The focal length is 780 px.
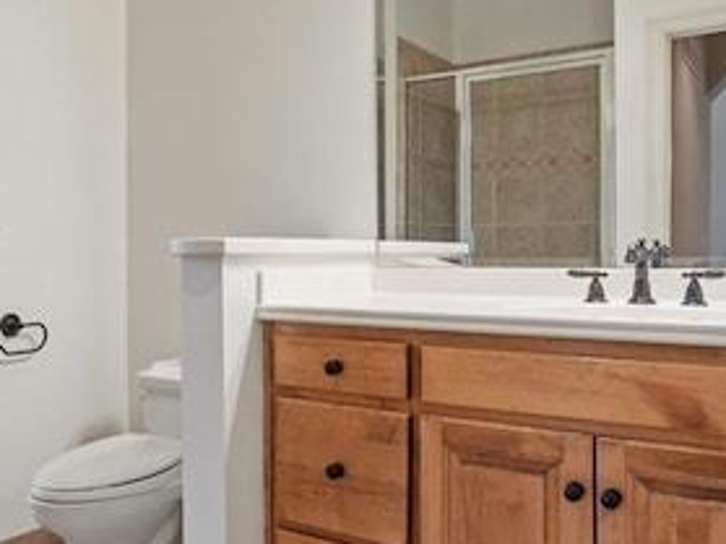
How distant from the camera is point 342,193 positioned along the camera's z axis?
7.46 ft

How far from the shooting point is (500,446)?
1463mm

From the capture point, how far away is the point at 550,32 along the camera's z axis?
6.72ft

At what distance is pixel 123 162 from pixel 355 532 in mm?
1611

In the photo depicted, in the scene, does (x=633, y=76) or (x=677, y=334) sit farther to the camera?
(x=633, y=76)

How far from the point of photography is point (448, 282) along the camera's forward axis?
2.12 metres

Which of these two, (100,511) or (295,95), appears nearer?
(100,511)

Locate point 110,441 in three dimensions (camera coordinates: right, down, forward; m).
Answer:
(-0.73, 0.48, 2.18)

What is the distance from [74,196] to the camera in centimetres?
246

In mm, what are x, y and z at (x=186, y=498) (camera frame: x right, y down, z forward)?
(-397, 496, 1706)

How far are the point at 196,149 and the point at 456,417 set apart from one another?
1430 mm

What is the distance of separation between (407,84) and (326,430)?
1.04 meters

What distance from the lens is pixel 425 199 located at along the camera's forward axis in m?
2.19

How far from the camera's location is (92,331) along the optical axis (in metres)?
2.55

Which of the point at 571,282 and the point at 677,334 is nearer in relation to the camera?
the point at 677,334

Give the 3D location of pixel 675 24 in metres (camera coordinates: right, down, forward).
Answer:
(0.74, -0.60, 1.93)

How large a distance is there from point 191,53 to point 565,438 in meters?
1.78

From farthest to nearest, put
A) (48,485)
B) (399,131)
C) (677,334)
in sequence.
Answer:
(399,131)
(48,485)
(677,334)

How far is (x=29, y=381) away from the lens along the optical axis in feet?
7.62

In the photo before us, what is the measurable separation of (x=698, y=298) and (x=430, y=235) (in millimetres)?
691

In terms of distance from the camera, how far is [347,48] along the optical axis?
2.25 m

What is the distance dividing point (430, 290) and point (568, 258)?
361 mm

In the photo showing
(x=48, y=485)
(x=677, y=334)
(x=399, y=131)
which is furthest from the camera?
(x=399, y=131)
